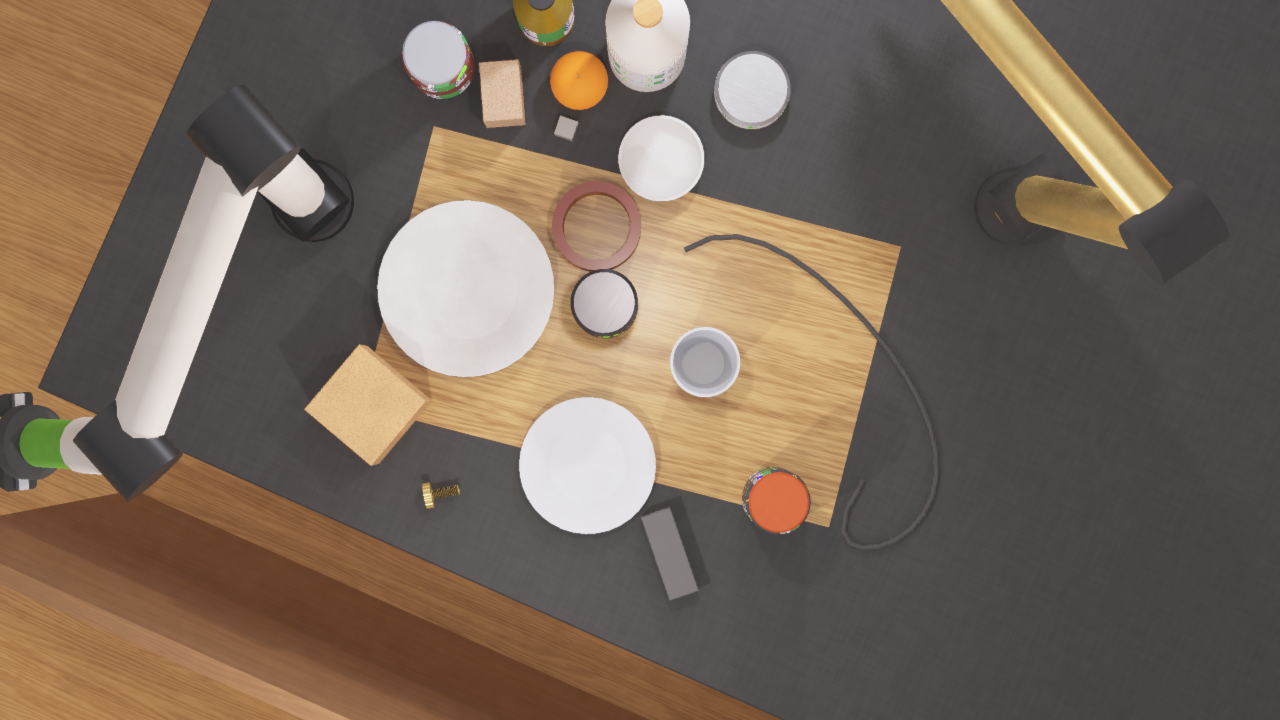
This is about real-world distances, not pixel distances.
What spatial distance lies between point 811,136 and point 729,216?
130 millimetres

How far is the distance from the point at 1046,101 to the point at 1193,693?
34.28 inches

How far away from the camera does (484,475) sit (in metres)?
2.809

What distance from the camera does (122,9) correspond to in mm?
3745

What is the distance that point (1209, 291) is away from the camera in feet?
9.228

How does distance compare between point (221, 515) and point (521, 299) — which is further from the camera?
point (221, 515)

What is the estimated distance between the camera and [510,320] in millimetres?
2806

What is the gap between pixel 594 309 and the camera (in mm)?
2701

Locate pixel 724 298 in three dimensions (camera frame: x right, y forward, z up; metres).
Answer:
(0.096, 2.812, 0.070)

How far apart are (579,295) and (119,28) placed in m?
1.338

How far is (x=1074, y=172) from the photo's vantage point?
281.4 cm

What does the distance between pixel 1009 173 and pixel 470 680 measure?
3.442 feet

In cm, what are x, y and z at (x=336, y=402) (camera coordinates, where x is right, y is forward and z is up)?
(-33.3, 272.3, -4.7)

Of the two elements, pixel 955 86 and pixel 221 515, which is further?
pixel 221 515

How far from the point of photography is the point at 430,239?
2.803m

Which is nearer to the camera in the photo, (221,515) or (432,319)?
(432,319)

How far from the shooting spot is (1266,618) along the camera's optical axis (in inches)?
110.54
